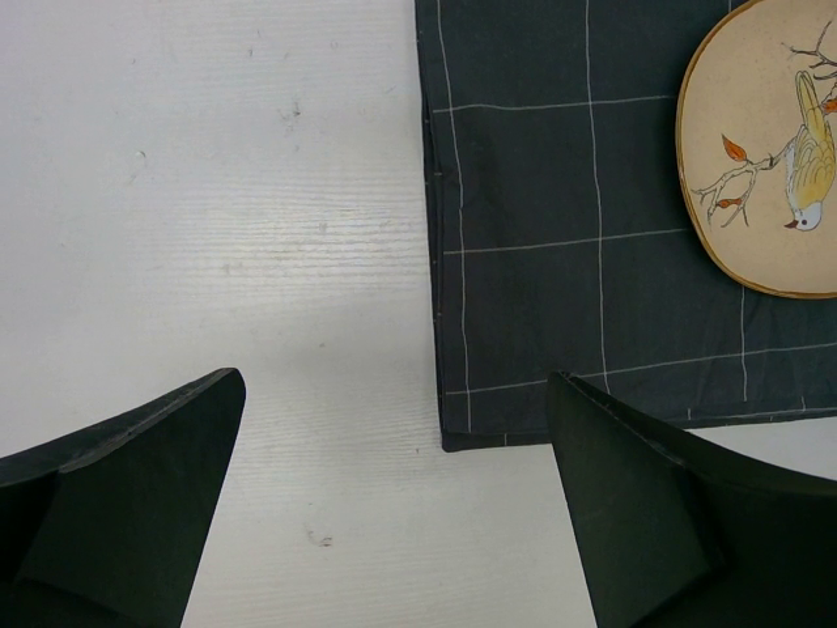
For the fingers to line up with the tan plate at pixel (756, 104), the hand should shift 23 centimetres to the right.
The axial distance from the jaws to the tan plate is 24 centimetres.
